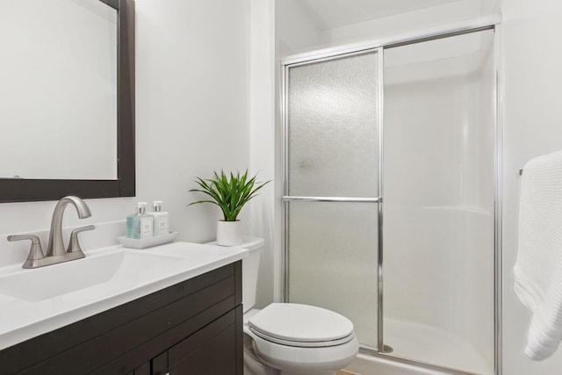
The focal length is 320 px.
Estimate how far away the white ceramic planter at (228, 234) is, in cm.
152.7
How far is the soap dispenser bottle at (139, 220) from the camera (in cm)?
115.6
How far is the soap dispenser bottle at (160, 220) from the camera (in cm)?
124.8
